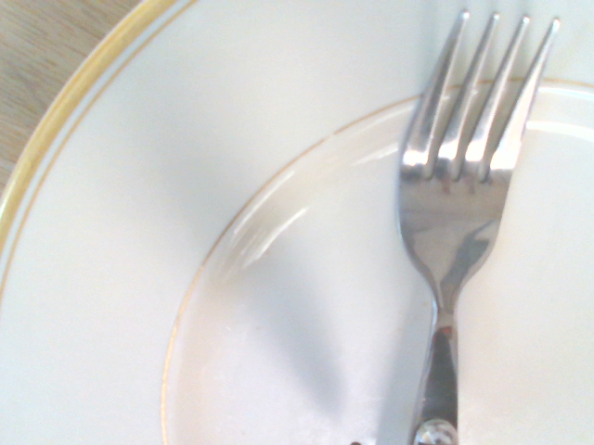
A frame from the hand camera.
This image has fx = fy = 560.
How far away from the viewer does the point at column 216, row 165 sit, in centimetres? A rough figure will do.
13 cm.
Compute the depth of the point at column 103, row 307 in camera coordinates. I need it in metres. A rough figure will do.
0.13 m.
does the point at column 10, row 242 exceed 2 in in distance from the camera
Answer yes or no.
Yes.
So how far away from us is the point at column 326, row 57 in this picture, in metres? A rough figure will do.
0.13 m.
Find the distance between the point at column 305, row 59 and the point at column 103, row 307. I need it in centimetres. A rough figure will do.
7 cm.
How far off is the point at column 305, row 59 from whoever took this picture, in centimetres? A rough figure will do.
13 cm.
